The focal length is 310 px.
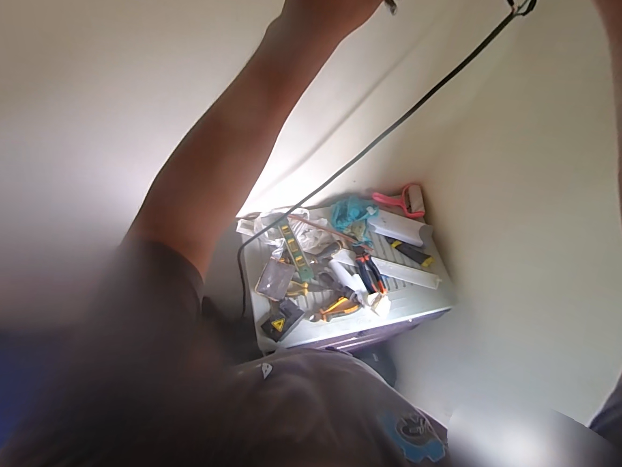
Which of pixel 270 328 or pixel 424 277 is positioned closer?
pixel 270 328

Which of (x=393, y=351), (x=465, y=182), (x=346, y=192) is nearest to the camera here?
(x=465, y=182)

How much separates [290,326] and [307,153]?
0.457 metres

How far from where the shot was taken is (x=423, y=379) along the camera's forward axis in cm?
136.5

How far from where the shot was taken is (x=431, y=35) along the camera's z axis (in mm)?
579

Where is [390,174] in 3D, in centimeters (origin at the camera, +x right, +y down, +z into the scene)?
(25.4, -18.8, 99.5)

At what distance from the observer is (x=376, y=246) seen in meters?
0.985

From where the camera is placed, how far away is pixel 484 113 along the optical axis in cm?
74.7

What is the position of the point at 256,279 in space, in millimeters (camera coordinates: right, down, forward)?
(-158, 133, 909)

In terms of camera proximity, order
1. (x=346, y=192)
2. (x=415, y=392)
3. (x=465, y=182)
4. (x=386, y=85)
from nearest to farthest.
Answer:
(x=386, y=85) → (x=465, y=182) → (x=346, y=192) → (x=415, y=392)

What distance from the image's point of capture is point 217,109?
0.312 metres

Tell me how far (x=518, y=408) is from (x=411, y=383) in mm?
493

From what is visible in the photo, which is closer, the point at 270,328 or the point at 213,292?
the point at 270,328

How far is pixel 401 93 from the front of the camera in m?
0.667

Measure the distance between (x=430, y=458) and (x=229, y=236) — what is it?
50.24 inches

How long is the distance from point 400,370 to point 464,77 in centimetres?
130.4

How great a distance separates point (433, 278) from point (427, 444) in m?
0.708

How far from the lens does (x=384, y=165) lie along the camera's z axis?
0.977 meters

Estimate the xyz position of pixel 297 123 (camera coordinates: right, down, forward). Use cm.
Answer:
(-3.2, -26.6, 75.6)

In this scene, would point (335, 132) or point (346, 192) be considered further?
point (346, 192)

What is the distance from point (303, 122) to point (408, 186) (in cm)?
44.5

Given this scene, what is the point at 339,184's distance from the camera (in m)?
0.995

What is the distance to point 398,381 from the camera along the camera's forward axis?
1527 millimetres
